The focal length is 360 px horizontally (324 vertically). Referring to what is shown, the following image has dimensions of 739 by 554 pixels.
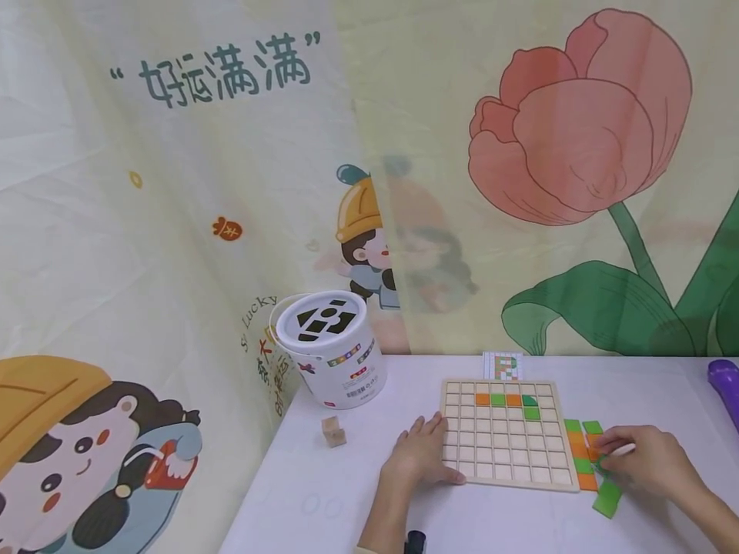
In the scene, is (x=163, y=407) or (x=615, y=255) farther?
(x=615, y=255)

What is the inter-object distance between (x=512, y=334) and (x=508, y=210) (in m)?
0.315

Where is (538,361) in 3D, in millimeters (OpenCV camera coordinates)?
(363, 201, 752)

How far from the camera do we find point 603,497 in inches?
20.15

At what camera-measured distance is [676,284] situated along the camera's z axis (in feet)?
1.977

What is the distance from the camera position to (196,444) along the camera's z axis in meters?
0.583

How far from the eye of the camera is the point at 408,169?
57.8 centimetres

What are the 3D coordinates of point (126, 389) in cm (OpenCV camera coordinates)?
(-31.2, 16.2, 49.2)

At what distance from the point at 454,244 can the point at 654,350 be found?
0.502m

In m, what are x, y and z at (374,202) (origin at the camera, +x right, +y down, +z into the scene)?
(0.011, -0.148, 0.651)

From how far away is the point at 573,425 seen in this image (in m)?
0.614

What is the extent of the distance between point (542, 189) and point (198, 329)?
60.5cm

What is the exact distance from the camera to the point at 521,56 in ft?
1.474

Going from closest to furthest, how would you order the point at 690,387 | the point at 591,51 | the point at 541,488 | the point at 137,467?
the point at 591,51
the point at 137,467
the point at 541,488
the point at 690,387

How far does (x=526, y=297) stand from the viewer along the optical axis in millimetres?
683

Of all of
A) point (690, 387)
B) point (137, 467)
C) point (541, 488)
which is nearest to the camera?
point (137, 467)

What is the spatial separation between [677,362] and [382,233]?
646 mm

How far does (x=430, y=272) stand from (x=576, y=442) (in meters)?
0.410

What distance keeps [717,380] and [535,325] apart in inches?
12.44

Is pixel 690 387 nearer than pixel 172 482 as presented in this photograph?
No

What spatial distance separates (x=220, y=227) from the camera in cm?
75.1

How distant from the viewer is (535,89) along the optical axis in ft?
1.536
